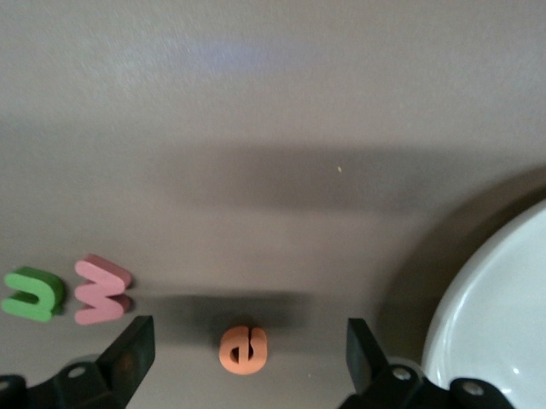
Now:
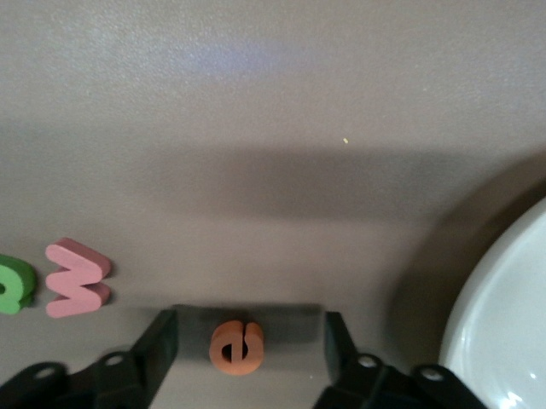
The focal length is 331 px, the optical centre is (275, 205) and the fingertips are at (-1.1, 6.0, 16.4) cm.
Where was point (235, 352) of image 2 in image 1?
[242, 354]
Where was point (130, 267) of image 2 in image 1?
[149, 278]
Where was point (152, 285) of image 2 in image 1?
[168, 293]
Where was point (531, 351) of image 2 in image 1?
[514, 349]
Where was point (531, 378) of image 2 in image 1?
[514, 373]
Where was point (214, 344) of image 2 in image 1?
[223, 347]
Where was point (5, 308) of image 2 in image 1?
[38, 317]
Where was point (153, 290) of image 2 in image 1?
[169, 296]
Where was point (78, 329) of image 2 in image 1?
[102, 334]
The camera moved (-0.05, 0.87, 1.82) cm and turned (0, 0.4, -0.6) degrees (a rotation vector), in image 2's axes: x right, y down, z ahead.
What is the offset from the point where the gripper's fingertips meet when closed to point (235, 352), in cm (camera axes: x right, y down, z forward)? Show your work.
In image 1: (242, 354)
Lens distortion: small
Corrected for the turn = (242, 354) rotated by (0, -0.4, 0.6) degrees = (238, 354)
Disparity in x = 238 - 235 = 3 px, too small to triangulate
Depth ≈ 15.3 cm
Right of the camera = (x - centre x) × depth / focal length = (235 - 275) × 15.3 / 331 = -1.8 cm
Down from the camera = (y - centre y) × depth / focal length = (352 - 205) × 15.3 / 331 = 6.8 cm
Offset = (right, down, depth) - fingertips = (-1.8, 6.8, 15.3) - (-1.1, 6.0, 16.4) = (-0.7, 0.8, -1.1) cm
Would the fingertips close on that exact spot? yes
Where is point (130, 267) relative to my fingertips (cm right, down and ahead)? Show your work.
In image 1: (149, 278)
Lens distortion: small, but the parallax is too slight for a reliable depth
Depth ≈ 14.9 cm
Right of the camera = (x - centre x) × depth / focal length = (130 - 275) × 14.9 / 331 = -6.5 cm
Down from the camera = (y - centre y) × depth / focal length = (267 - 205) × 14.9 / 331 = 2.8 cm
Offset = (right, down, depth) - fingertips = (-6.5, 2.8, 14.9) - (-1.1, 6.0, 16.4) = (-5.4, -3.2, -1.5) cm
Would the fingertips close on that exact spot? no
